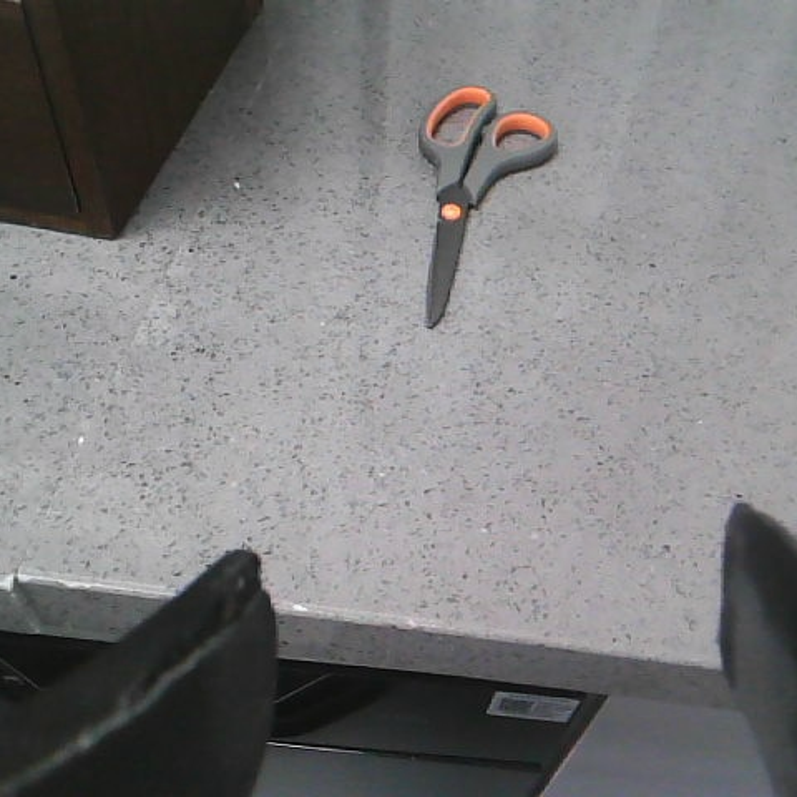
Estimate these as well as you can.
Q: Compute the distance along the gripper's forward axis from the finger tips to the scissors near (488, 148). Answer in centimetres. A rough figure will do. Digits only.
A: 39
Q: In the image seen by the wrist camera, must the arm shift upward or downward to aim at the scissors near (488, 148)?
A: up
